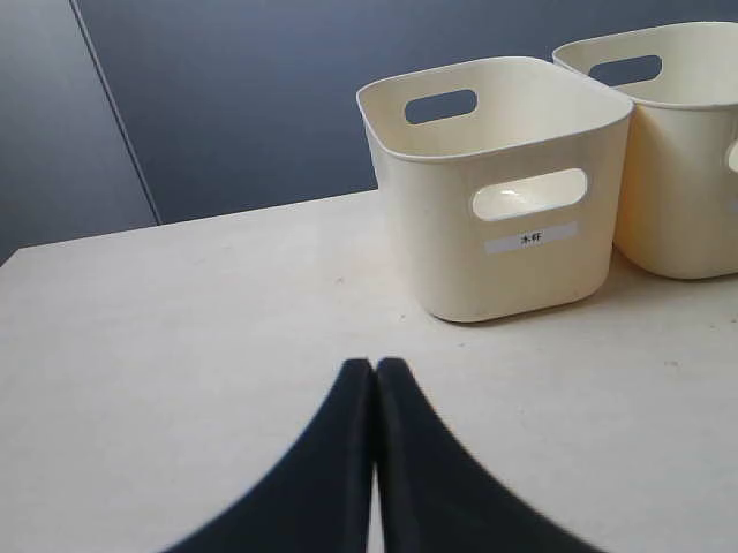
the surface at (247,103) depth from viewpoint ... 1016 mm
sensor-to-surface at (300,134) distance ... 1042 mm
the surface at (358,222) z distance from camera ... 645 mm
distance from camera to the surface at (668,494) ... 303 mm
nearer item, the surface at (175,214) vs the surface at (122,427) ... the surface at (122,427)
Euclidean distance the surface at (122,427) to the surface at (358,222) ... 328 mm
camera depth of the surface at (710,176) ... 411 mm
the surface at (300,134) to the surface at (175,214) dist ... 295 mm
